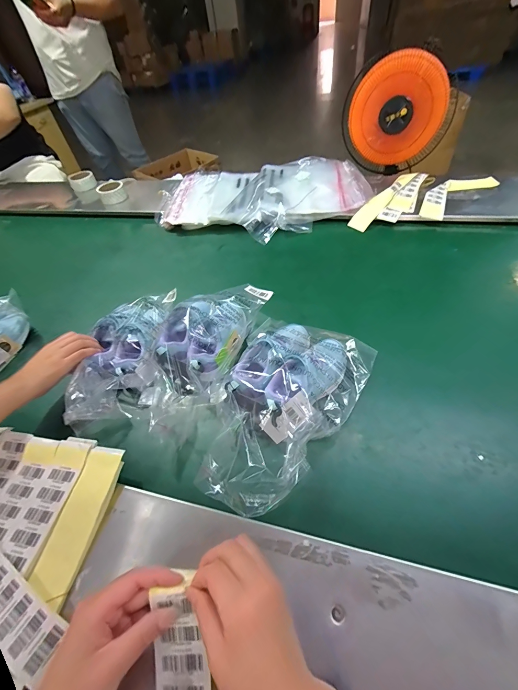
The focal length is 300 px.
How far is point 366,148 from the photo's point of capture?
0.969 metres

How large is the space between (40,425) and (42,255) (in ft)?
3.045

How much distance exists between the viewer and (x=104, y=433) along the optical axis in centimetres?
49.5

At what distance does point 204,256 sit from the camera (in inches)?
32.82

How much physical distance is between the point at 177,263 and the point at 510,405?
0.797 meters

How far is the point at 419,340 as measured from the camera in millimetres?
573

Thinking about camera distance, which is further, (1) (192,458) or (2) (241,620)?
(1) (192,458)

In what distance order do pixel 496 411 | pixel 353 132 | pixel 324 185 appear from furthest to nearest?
pixel 353 132, pixel 324 185, pixel 496 411

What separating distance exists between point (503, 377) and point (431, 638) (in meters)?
0.398

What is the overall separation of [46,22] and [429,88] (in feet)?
5.099

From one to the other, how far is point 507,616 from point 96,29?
2176 mm

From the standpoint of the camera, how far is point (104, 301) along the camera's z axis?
78.6 centimetres

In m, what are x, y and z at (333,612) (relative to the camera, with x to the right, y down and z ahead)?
(0.078, 0.281, 0.311)

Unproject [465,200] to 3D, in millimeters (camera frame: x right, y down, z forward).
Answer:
(534, -373, 768)

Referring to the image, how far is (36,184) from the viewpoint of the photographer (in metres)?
1.303

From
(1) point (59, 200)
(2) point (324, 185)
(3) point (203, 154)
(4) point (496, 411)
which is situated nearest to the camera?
(4) point (496, 411)

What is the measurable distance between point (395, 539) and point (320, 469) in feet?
0.391

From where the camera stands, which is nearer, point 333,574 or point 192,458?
point 333,574

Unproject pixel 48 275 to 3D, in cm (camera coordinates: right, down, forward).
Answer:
(-85.3, -28.3, 120.1)

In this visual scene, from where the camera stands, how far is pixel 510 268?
657 mm

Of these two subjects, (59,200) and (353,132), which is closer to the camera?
(353,132)

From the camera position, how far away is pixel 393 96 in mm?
855

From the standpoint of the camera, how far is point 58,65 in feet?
4.513
